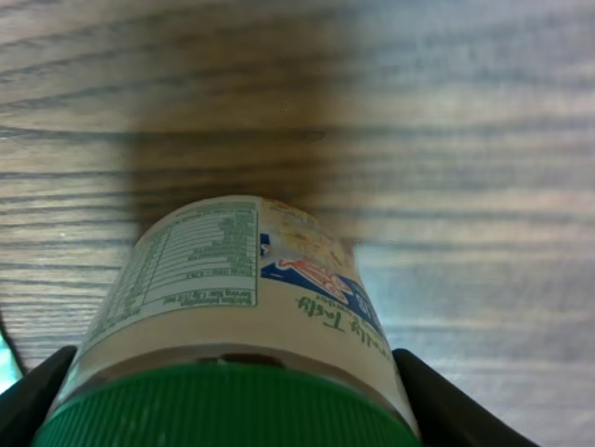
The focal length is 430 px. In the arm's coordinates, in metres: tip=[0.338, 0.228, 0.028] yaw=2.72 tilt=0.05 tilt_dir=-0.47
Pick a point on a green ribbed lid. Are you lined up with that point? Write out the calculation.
Green ribbed lid: at (201, 407)
Spot straight below the gripper: (250, 283)
Offset right in the image ≈ -0.004 m
Offset up in the image ≈ 0.026 m (measured parallel to the ground, though from here the point appears below the landing spot)
Image right, in the arm's axes = (cos(yaw), sin(yaw)) = (cos(2.72), sin(2.72)) = (-0.912, 0.409)
Image up, in the arm's axes = (-sin(yaw), cos(yaw)) = (-0.409, -0.912)
Move = offset right · image right + offset up · image up = -0.004 · (-0.912, 0.409) + 0.026 · (-0.409, -0.912) = (-0.007, -0.025) m
Goal = tip + move = (0.338, 0.228) + (-0.007, -0.025) = (0.331, 0.203) m
Distance to move = √((-0.007)² + (-0.025)²) = 0.026 m
Lined up (within 0.02 m)? 0.026 ≥ 0.02, so no
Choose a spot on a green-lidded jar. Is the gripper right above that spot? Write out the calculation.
Green-lidded jar: at (232, 362)
Spot straight below the gripper: (250, 283)
Offset right in the image ≈ 0.000 m
Offset up in the image ≈ 0.027 m (measured parallel to the ground, though from here the point appears below the landing spot)
Image right, in the arm's axes = (cos(yaw), sin(yaw)) = (cos(2.72), sin(2.72)) = (-0.912, 0.409)
Image up, in the arm's axes = (-sin(yaw), cos(yaw)) = (-0.409, -0.912)
Move = offset right · image right + offset up · image up = 0.000 · (-0.912, 0.409) + 0.027 · (-0.409, -0.912) = (-0.011, -0.025) m
Goal = tip + move = (0.338, 0.228) + (-0.011, -0.025) = (0.327, 0.203) m
Distance to move = √((-0.011)² + (-0.025)²) = 0.027 m
Lined up (within 0.02 m)? 0.027 ≥ 0.02, so no
